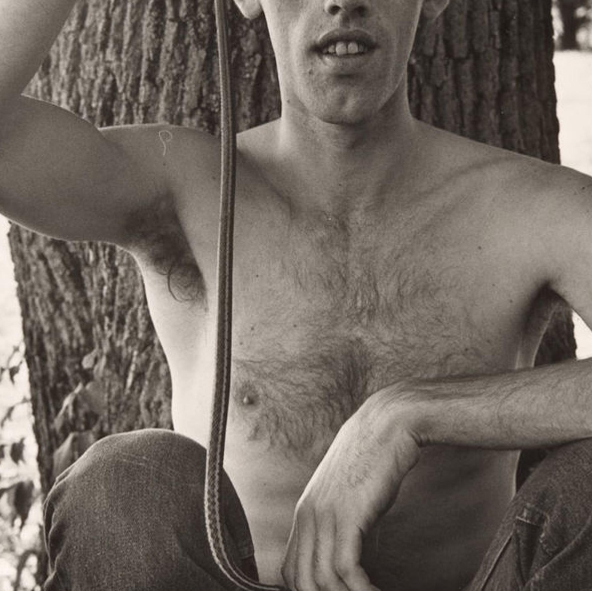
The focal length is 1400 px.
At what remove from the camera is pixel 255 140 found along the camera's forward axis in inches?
109

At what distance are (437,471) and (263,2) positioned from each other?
92cm

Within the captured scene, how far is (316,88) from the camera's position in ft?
8.22

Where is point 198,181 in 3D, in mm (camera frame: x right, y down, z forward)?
(-181, -212, 2594)

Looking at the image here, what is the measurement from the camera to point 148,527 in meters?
2.03

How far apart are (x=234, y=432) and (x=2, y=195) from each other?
61cm

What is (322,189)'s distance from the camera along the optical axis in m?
2.66

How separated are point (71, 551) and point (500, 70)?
1.65m

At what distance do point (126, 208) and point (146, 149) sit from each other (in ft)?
0.39

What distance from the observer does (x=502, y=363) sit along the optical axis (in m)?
2.55

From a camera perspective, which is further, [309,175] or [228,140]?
[309,175]

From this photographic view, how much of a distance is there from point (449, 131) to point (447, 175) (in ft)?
1.54

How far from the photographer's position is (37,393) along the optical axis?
3377 millimetres

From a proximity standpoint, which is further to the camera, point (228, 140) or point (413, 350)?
point (413, 350)

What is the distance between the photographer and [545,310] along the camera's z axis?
259 cm

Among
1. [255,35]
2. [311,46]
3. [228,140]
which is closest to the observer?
[228,140]

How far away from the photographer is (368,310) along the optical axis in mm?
2552

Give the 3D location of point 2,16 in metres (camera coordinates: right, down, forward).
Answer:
(-0.44, -0.42, 2.12)

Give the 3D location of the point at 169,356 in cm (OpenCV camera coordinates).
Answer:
(-24, 12, 271)

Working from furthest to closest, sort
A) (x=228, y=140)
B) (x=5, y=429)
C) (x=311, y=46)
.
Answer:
(x=5, y=429) → (x=311, y=46) → (x=228, y=140)

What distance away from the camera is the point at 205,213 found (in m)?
2.58

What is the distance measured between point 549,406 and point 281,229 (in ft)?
2.33

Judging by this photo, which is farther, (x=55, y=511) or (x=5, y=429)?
(x=5, y=429)
